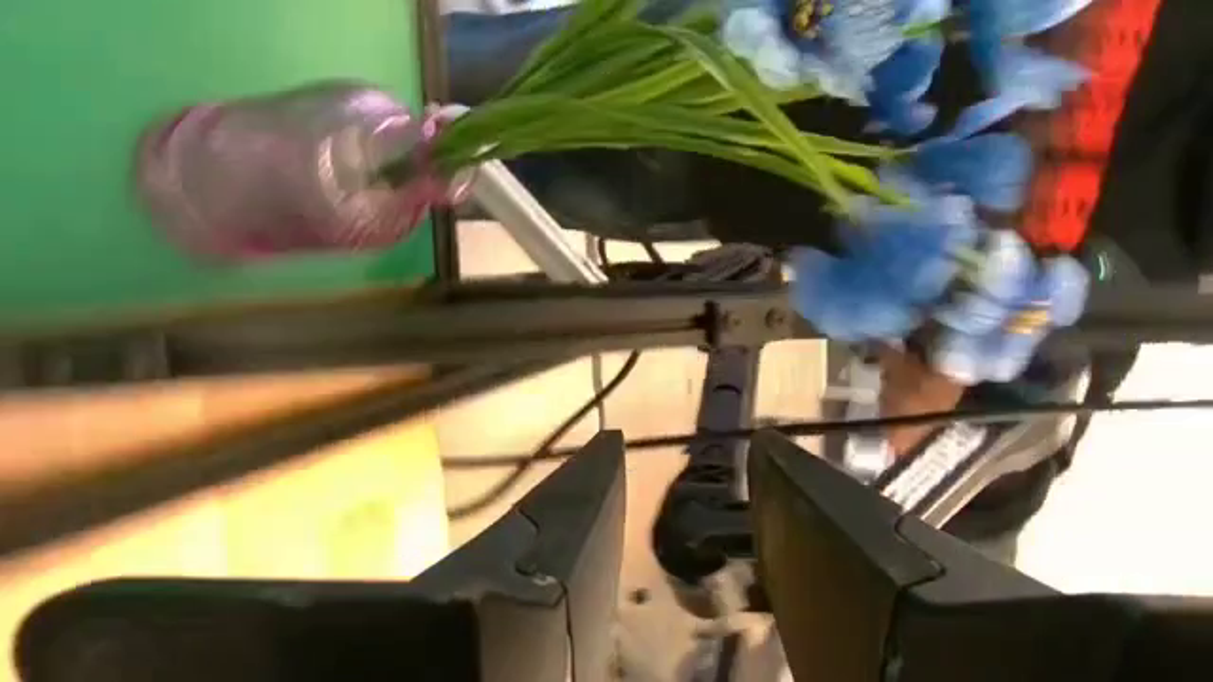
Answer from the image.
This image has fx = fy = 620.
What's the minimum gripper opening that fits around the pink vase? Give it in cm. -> 5.6 centimetres
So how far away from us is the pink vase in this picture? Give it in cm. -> 20.7 centimetres
